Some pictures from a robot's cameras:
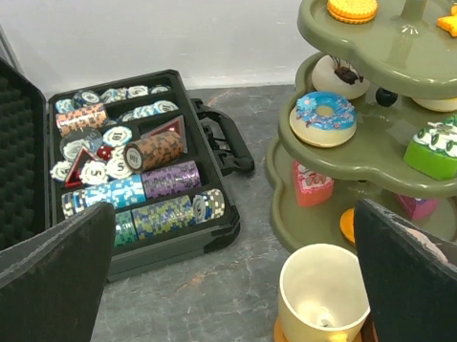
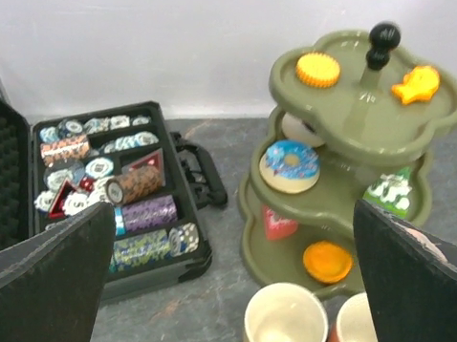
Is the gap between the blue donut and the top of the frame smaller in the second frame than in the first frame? no
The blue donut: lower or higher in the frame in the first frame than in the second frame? higher
